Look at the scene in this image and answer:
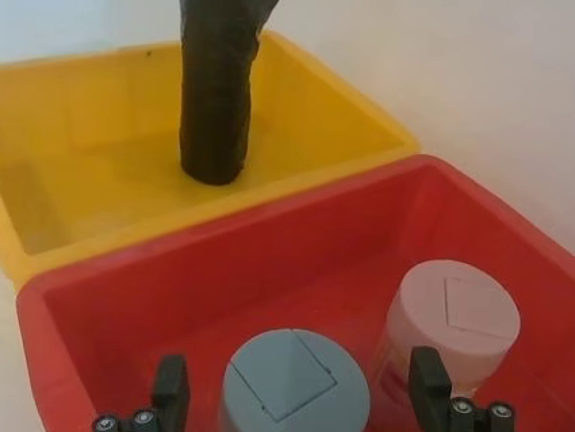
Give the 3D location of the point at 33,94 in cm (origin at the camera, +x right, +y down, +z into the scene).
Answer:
(-17.2, -8.2, 35.9)

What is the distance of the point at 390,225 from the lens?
345mm

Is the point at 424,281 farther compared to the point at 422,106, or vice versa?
the point at 422,106

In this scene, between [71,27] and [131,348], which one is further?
[71,27]

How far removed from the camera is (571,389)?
28.1 cm

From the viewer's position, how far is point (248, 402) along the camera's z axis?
6.79 inches

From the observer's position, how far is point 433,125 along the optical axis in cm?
41.4

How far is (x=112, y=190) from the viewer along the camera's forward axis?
373mm

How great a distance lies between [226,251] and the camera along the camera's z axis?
26.8cm

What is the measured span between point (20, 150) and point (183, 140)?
0.12 m

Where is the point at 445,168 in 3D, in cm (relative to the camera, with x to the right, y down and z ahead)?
(9.6, -2.9, 32.8)

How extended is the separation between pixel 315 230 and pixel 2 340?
180 mm

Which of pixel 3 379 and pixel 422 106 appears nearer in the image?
pixel 3 379

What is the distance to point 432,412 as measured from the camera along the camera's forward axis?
148 millimetres

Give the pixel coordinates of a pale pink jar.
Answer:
[445, 332]

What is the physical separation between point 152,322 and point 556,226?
0.27m

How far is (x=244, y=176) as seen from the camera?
40.6 cm

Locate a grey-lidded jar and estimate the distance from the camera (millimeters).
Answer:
[294, 401], 174 millimeters

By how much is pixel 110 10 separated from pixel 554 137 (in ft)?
1.61
